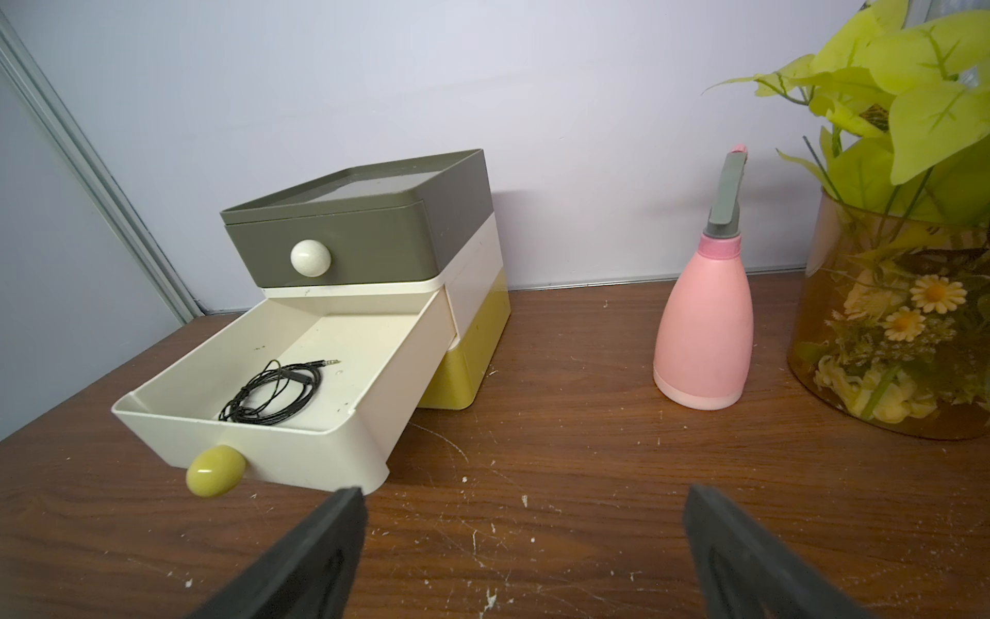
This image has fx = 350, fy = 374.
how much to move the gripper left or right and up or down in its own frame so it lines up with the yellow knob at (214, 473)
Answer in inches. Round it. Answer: Left by 8 in, down by 4 in.
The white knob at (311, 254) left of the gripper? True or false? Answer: True.
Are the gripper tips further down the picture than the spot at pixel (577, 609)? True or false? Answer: False.
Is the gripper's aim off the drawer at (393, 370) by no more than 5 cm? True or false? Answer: False.
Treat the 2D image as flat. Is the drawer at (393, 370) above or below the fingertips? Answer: Above.
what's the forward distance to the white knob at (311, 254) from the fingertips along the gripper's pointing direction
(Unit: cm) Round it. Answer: 22 cm.
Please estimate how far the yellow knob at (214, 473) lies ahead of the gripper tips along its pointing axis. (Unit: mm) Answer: 91 mm.
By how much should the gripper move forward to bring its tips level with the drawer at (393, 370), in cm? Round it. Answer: 14 cm.
